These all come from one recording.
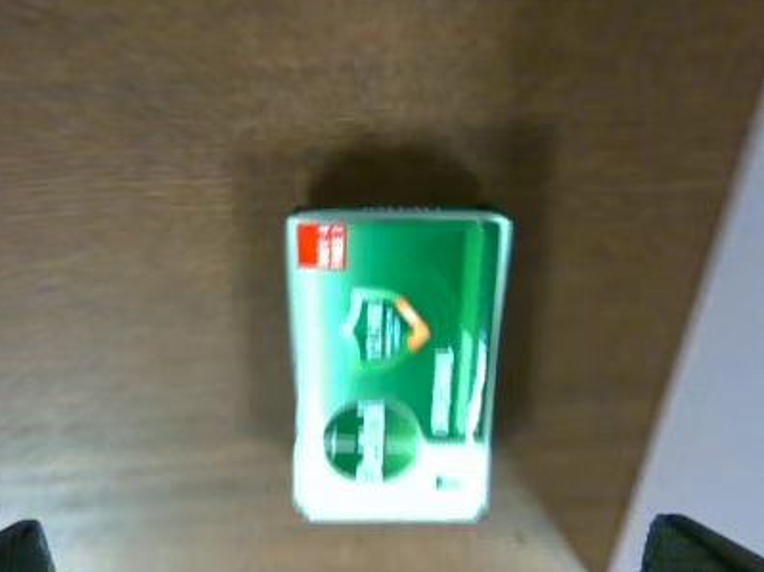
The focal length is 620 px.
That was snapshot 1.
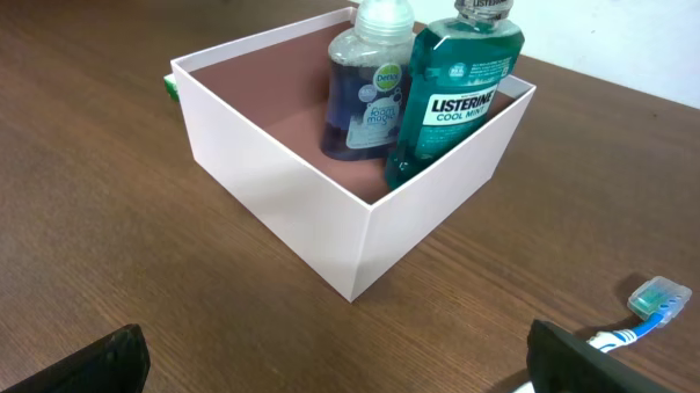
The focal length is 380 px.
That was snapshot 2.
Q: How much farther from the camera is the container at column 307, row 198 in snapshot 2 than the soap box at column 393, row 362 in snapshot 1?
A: 5.5 cm
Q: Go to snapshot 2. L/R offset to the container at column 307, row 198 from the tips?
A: left 1.3 cm
